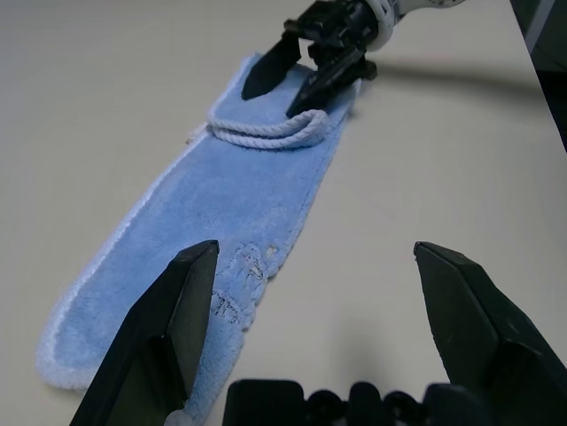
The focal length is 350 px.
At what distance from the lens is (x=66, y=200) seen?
0.257m

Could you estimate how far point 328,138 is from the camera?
0.956ft

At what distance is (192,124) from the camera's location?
1.060ft

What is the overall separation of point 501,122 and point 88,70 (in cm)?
45.5

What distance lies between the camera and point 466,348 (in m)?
0.086

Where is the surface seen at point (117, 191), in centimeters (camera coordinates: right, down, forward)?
(-12.5, -1.8, 26.2)

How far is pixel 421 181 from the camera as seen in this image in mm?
261

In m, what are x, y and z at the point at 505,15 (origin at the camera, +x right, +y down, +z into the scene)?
(0.310, -0.280, 0.485)

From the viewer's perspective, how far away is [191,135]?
0.306 m

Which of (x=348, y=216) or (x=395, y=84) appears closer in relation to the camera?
(x=348, y=216)

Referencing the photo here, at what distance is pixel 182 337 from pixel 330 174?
204 mm

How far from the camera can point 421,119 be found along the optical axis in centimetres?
31.9

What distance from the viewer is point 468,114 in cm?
32.2

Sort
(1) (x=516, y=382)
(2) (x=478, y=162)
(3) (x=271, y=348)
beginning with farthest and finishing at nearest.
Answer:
(2) (x=478, y=162)
(3) (x=271, y=348)
(1) (x=516, y=382)

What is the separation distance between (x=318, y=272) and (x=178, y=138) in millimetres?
183

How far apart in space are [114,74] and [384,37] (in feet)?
1.000

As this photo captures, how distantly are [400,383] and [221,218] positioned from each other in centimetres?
14.0

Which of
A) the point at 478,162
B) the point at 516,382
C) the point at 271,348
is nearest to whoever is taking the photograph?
the point at 516,382

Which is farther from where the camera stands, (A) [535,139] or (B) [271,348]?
(A) [535,139]

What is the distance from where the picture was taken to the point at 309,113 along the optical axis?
11.10 inches

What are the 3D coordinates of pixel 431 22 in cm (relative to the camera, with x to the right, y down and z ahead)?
(21.1, -27.4, 49.2)

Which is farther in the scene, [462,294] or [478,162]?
[478,162]

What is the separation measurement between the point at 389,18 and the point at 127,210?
10.78 inches
